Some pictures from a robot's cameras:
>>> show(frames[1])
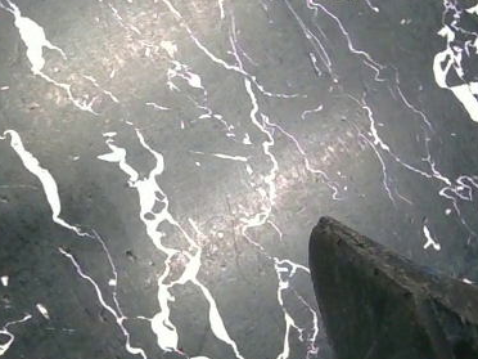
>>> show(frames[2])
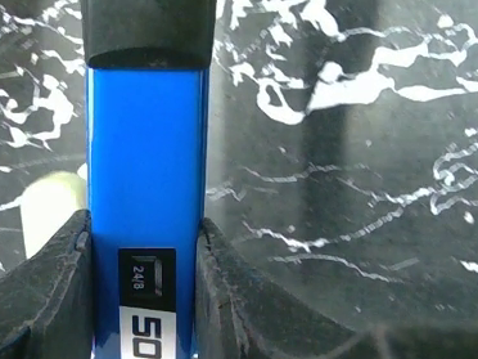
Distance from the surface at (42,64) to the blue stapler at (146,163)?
17.5 centimeters
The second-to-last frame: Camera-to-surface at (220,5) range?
29.2 centimeters
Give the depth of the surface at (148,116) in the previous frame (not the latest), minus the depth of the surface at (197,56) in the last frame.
17.4 centimeters
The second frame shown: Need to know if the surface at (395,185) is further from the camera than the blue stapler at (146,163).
yes
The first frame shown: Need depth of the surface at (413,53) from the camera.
33.1 centimeters
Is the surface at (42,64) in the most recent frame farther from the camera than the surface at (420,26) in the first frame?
no
